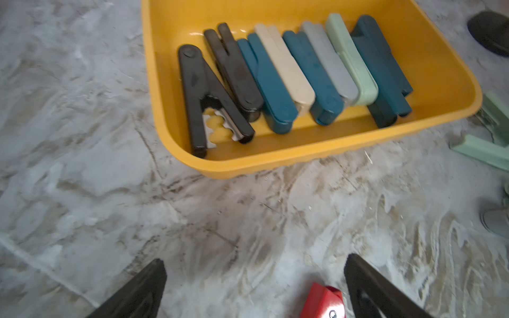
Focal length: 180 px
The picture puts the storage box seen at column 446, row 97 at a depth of 22 cm.
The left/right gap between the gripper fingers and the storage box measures 25 cm right.
